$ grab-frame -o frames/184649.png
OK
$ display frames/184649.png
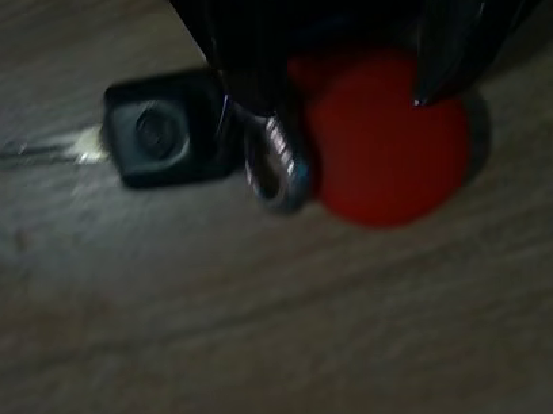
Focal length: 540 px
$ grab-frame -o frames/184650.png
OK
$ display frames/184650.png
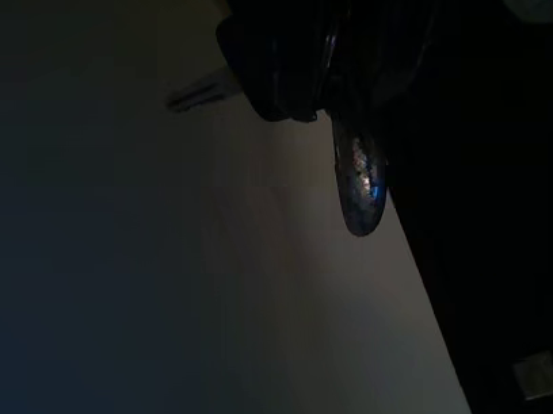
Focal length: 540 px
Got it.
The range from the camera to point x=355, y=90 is 8.6 cm.
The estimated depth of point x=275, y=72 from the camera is 8.1 cm.
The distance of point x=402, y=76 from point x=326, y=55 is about 1.3 cm.
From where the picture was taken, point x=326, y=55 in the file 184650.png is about 8.0 cm away.
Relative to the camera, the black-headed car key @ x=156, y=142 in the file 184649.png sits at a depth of 12.6 cm.
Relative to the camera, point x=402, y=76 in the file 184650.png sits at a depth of 8.2 cm.
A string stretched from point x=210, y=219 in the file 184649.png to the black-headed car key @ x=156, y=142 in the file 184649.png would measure 3.4 cm.
